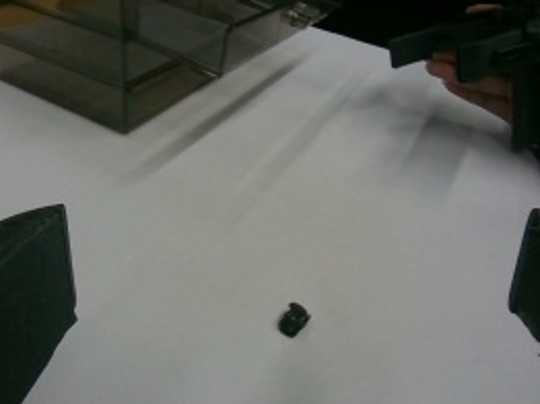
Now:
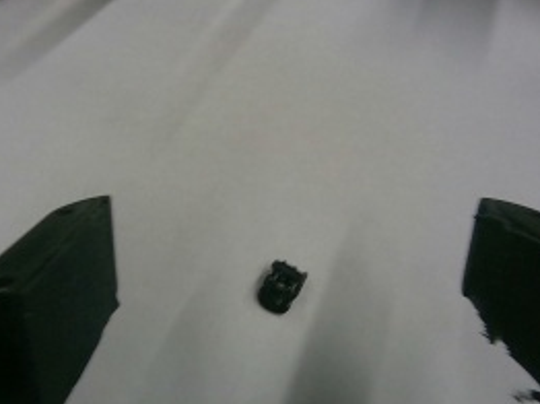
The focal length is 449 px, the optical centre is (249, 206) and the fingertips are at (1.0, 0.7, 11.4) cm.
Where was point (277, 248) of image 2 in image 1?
[295, 296]
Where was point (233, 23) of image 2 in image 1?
[276, 162]
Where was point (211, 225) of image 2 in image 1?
[253, 280]
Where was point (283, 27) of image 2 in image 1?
[308, 167]
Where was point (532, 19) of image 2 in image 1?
[487, 175]
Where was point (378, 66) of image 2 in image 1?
[370, 197]
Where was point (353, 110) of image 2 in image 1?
[351, 223]
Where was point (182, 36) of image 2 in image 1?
[241, 167]
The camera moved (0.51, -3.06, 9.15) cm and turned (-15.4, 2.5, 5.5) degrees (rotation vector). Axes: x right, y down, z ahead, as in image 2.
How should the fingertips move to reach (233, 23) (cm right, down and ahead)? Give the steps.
Same point in image 1: (276, 162)
Lens distortion: small, but there's too little parallax to triangulate reliably
Depth: about 21.9 cm
Right of the camera = (x - centre x) * depth / focal length = (233 - 249) * 21.9 / 449 = -0.8 cm
Down from the camera = (y - centre y) * depth / focal length = (23 - 206) * 21.9 / 449 = -8.9 cm
Offset = (right, down, depth) - fingertips = (-0.8, -8.9, 21.9) - (1.0, 0.7, 11.4) = (-1.8, -9.6, 10.5) cm
Would the fingertips close on that exact spot? no
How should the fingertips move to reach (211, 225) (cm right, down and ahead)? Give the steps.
Same point in image 1: (253, 280)
Lens distortion: small
Without the rotation = (253, 280) rotated by (15.4, -2.5, -5.5) degrees = (235, 159)
Shift in y = 159 - 225 = -66 px
Pixels from centre = 159 - 206 = -47 px
Depth = (focal length * move down - pixels from centre * move ahead) / shift = (449 * (-3.06) - (-47) * 9.15) / (-66) = (-1373.94 - (-430.05)) / (-66) = -943.89 / (-66) = 14.3 cm
Right of the camera = (x - centre x) * depth / focal length = (211 - 249) * 14.3 / 449 = -1.2 cm
Down from the camera = (y - centre y) * depth / focal length = (225 - 206) * 14.3 / 449 = 0.6 cm
Offset = (right, down, depth) - fingertips = (-1.2, 0.6, 14.3) - (1.0, 0.7, 11.4) = (-2.2, -0.1, 2.9) cm
Would the fingertips close on that exact spot? no
